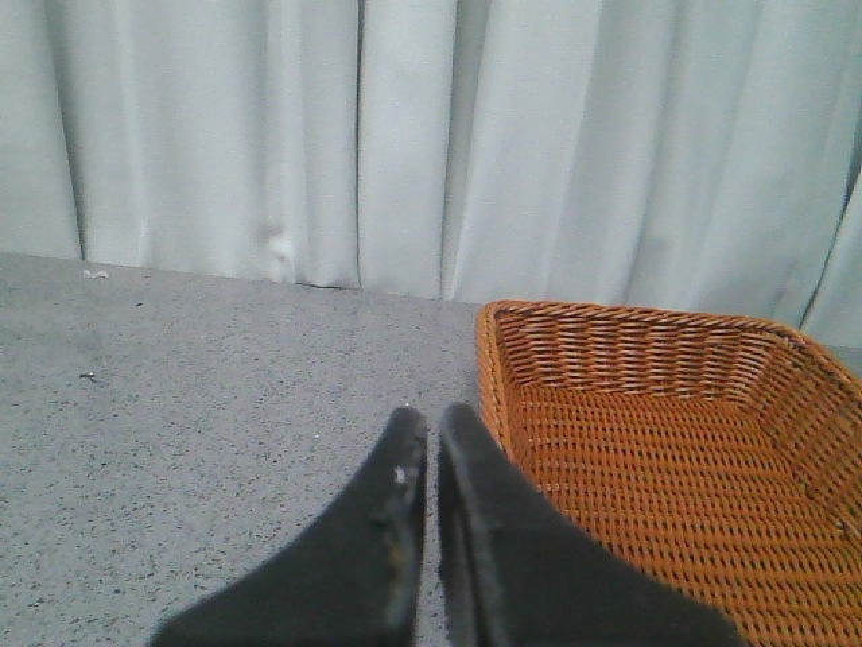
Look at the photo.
How far do I need to slide sideways to line up with the brown wicker basket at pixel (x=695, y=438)?
a) left: 17.8 cm b) right: 17.8 cm
Answer: b) right: 17.8 cm
What's the remaining forward stroke to the brown wicker basket?
a) 28.1 cm b) 18.6 cm c) 12.4 cm d) 8.2 cm
Answer: a) 28.1 cm
